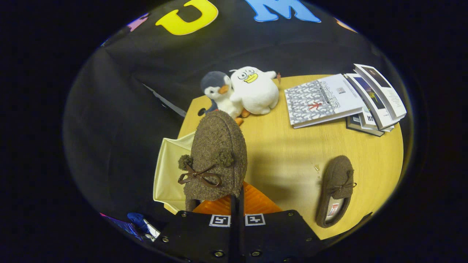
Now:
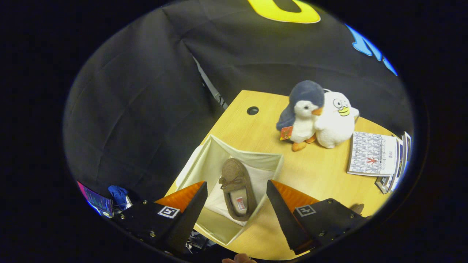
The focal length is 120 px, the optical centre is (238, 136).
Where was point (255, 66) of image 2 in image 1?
[190, 77]
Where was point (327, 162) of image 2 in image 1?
[269, 126]
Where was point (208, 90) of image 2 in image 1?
[172, 110]
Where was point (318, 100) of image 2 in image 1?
[218, 82]
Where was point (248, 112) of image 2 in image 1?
[199, 114]
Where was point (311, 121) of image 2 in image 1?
[227, 99]
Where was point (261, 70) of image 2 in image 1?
[197, 78]
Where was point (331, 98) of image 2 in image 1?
[236, 75]
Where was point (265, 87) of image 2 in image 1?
hidden
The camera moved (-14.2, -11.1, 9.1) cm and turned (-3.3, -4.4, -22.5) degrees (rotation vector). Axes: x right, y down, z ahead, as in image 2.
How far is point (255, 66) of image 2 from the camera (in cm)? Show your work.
Match in image 1: (190, 77)
Lens distortion: too large to triangulate
Depth ≈ 50.3 cm
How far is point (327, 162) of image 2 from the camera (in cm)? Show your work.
Match in image 1: (269, 126)
Lens distortion: too large to triangulate
Depth ≈ 30.8 cm
